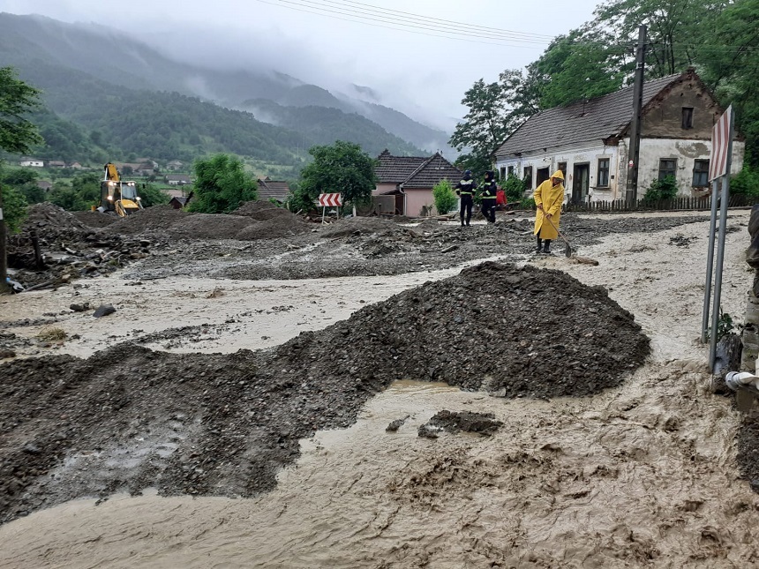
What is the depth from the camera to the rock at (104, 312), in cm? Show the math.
Edge pixels: (92, 314), (115, 309)
Real span across the view ~ 37.4 cm
Apparent span = sqrt((115 - 92)**2 + (314 - 309)**2) = 24 px
Focal length ~ 570 px
Distance from the camera = focal length * real span / apparent span = 570 * 37.4 / 24 = 888.2 cm
